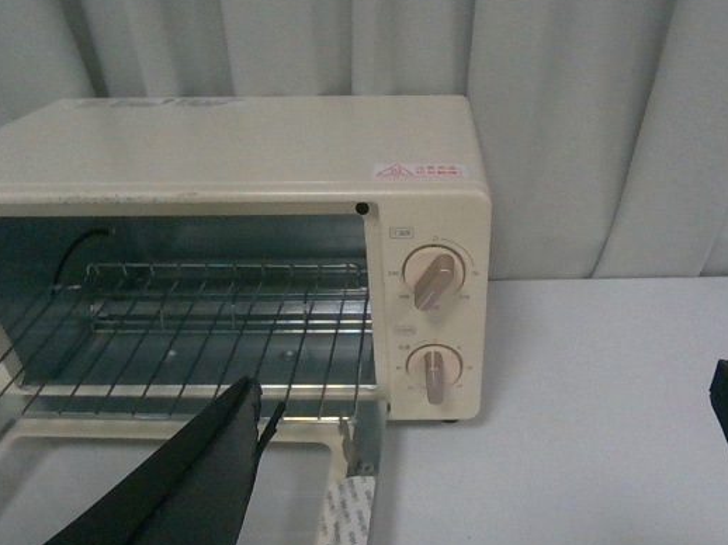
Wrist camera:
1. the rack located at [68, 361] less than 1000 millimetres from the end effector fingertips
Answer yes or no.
Yes
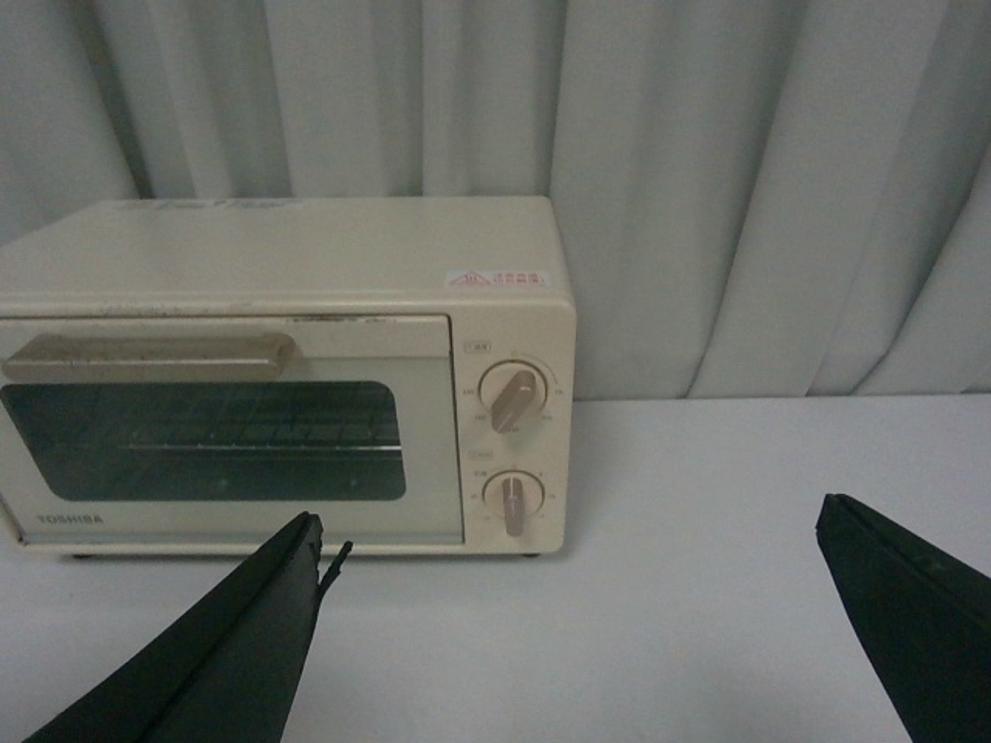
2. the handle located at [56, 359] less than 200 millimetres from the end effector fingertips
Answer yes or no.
No
